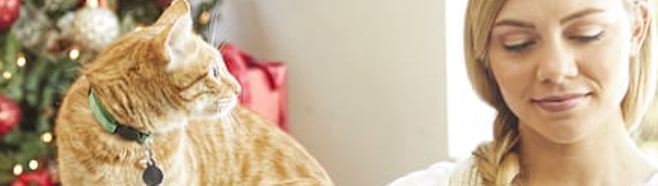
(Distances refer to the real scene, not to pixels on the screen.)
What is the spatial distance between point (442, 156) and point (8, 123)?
2.99 feet

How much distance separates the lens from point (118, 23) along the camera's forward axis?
3221 mm

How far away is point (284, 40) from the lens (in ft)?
11.7

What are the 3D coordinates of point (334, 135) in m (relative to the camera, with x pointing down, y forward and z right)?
(0.10, 3.37, 0.01)

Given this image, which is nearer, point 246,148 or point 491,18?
point 491,18

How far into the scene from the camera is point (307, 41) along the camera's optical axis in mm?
3444

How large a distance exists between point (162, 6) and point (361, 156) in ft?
1.93

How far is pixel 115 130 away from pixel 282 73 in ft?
5.23

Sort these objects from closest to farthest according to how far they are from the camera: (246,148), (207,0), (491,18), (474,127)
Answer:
(491,18), (246,148), (474,127), (207,0)

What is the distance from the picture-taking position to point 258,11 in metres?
3.66

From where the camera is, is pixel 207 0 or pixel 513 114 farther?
pixel 207 0

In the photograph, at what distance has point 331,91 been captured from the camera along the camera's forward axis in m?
3.35

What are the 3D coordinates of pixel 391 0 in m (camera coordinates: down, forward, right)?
(-0.19, 3.05, 0.13)

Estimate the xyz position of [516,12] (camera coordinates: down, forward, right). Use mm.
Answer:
(-82, 1515, 192)

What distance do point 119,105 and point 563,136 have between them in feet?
1.65

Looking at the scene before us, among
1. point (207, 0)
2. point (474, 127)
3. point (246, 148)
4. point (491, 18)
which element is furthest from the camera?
point (207, 0)

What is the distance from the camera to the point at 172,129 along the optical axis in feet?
5.61

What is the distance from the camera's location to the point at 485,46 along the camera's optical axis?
1562 millimetres

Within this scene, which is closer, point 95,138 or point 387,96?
point 95,138

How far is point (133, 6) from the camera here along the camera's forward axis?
3.38m

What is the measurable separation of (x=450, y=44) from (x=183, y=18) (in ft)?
4.23

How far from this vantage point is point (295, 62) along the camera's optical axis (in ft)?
11.5

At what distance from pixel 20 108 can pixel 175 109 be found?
162cm
